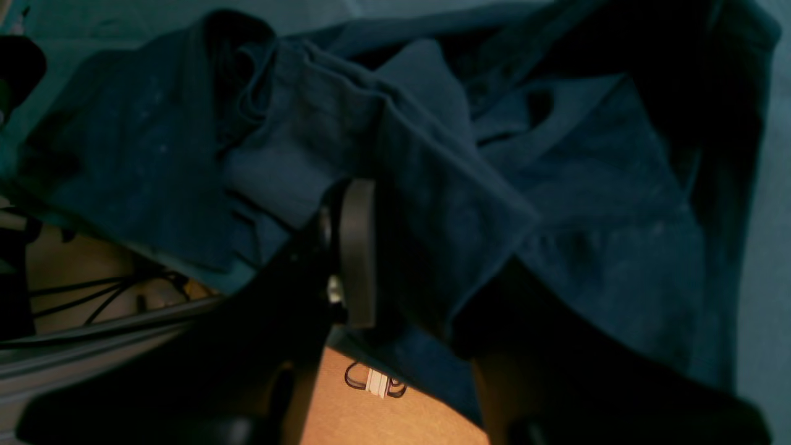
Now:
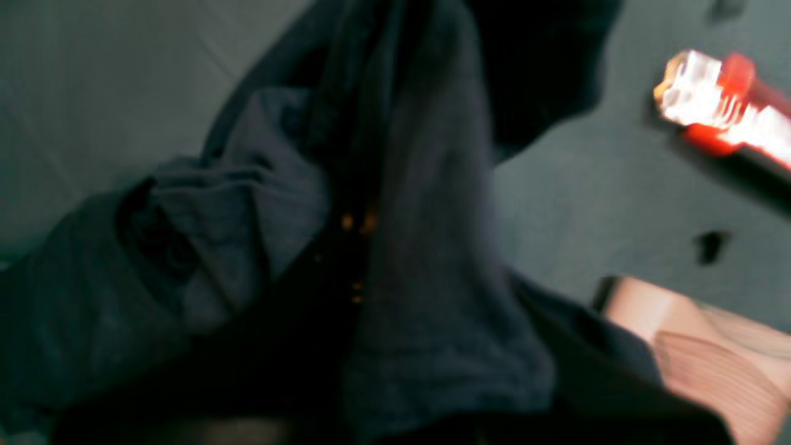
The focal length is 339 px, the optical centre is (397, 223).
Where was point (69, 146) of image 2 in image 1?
out of view
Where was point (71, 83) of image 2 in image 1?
out of view
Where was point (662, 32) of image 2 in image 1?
out of view
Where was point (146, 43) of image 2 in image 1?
out of view
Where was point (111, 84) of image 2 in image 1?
out of view
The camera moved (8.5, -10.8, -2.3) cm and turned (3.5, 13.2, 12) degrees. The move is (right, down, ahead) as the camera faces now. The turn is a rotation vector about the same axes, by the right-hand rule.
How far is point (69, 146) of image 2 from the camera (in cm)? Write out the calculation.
Match in image 1: out of view, so can't triangulate
Depth by eye: about 22.2 cm
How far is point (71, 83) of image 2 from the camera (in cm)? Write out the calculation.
Match in image 1: out of view, so can't triangulate
Depth by eye: about 22.3 cm
